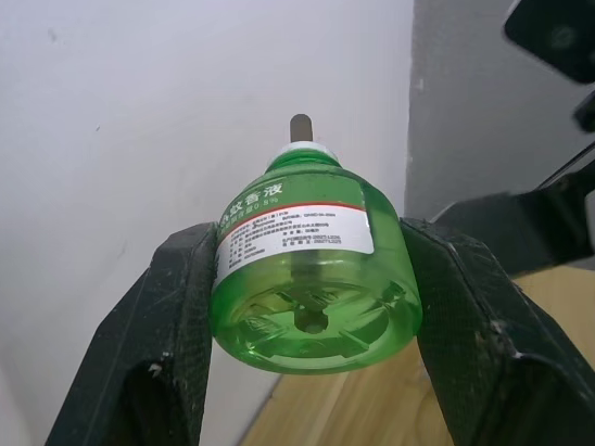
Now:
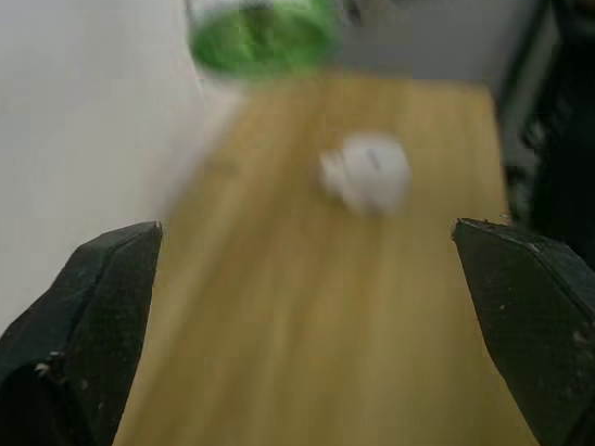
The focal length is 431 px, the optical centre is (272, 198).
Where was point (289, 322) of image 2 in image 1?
out of view
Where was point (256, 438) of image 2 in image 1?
out of view
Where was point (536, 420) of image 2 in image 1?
on the gripper
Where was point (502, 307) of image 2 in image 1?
on the gripper
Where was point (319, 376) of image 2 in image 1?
out of view
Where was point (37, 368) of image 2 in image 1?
on the gripper
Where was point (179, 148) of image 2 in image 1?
hidden
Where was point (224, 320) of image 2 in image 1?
out of view
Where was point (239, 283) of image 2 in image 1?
out of view
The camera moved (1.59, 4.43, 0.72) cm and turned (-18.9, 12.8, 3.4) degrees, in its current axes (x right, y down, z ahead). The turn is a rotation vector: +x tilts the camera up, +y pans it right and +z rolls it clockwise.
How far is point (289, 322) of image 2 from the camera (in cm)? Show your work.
In image 1: out of view, so can't triangulate
Depth by eye ≈ 29.5 cm
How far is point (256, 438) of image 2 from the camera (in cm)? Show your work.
In image 1: out of view, so can't triangulate
Depth by eye ≈ 24.3 cm
